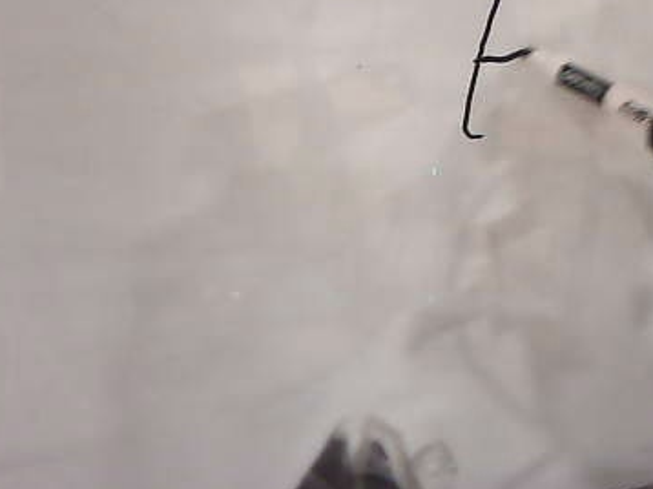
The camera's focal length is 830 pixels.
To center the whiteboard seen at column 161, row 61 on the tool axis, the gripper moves 10.2 cm left and 5.8 cm down.
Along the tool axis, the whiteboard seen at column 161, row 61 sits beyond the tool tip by 24.3 cm.
